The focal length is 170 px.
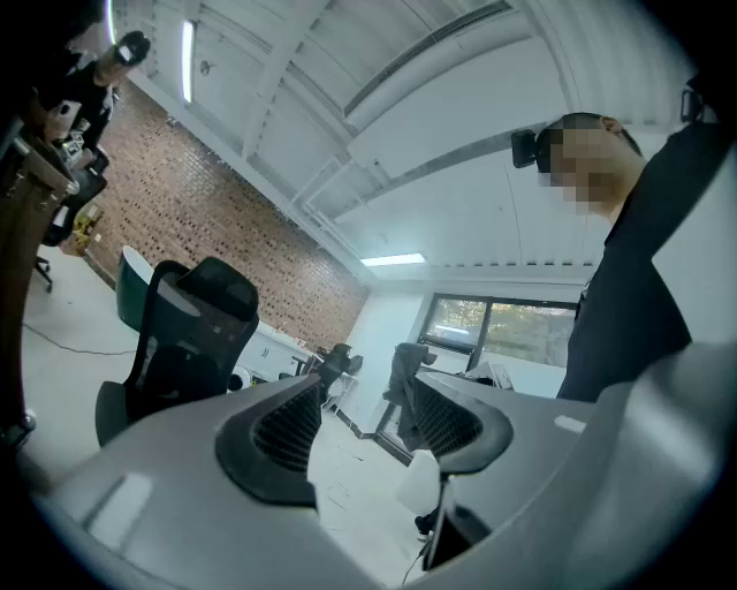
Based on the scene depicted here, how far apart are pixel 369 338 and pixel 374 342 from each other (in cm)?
17.5

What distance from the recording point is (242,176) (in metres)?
2.02

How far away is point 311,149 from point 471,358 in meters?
3.38

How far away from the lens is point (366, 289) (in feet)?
12.34

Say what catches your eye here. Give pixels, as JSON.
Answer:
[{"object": "chair", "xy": [185, 335]}]

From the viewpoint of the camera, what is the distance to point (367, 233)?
266.2 centimetres

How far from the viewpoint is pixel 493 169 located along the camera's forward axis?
1.09m

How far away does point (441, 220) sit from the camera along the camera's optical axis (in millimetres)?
1904

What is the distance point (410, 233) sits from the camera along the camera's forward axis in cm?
233.0

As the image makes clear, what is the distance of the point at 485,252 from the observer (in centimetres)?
200.6

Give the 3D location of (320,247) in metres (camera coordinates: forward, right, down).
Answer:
(3.009, -0.865, -0.826)

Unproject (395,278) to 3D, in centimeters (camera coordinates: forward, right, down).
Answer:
(343.5, 53.1, -29.6)

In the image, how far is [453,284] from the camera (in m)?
2.71

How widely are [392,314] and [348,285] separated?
1044 millimetres

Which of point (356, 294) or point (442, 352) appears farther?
point (356, 294)

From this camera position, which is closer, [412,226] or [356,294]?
[412,226]

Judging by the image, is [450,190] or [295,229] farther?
[295,229]

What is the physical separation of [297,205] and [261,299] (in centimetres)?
159.4
